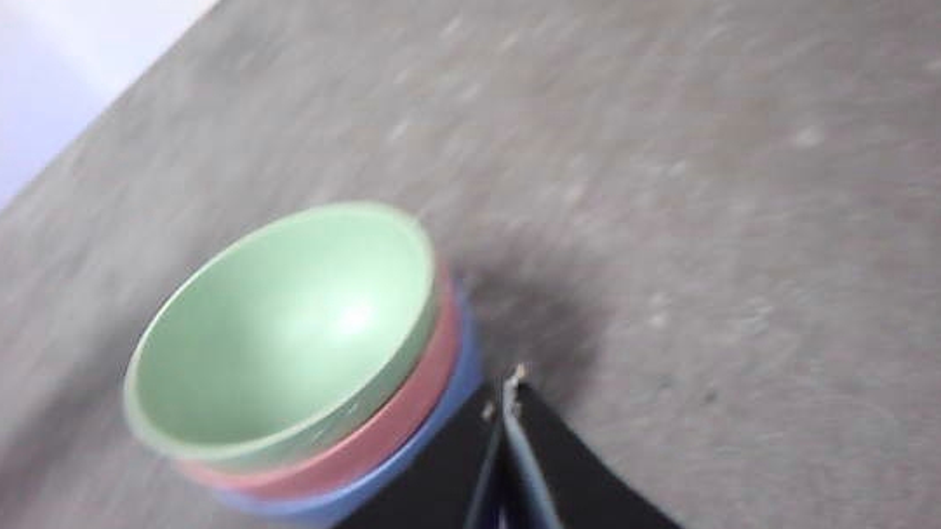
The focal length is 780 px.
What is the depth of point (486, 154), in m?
0.569
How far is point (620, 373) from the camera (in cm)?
40.3
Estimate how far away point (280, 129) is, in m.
0.702
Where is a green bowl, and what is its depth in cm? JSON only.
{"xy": [279, 347], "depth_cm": 42.4}
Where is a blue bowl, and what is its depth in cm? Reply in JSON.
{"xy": [322, 510], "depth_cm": 32.9}
